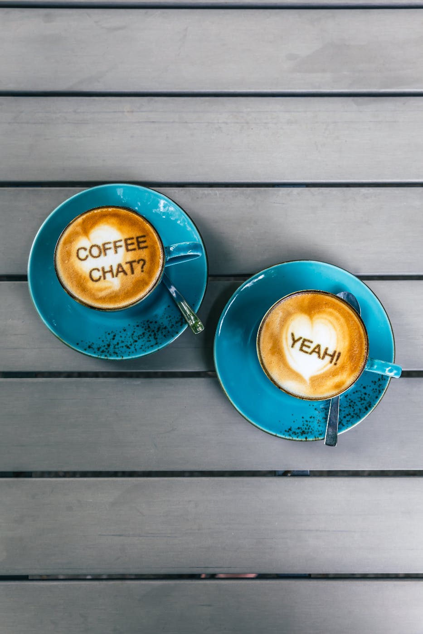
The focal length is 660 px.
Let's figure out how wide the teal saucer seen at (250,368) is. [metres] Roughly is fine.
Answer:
Best guess: 0.15 metres.
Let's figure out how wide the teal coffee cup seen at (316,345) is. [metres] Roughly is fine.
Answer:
Best guess: 0.09 metres.
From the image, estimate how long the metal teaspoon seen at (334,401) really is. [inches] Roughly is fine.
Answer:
It's 5 inches long.
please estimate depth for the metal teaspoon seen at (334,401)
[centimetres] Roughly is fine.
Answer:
55 centimetres or so.
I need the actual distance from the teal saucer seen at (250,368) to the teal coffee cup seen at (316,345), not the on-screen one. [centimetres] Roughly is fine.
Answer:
Estimated: 6 centimetres.
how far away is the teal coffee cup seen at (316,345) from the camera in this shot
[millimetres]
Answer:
Maybe 533 millimetres.
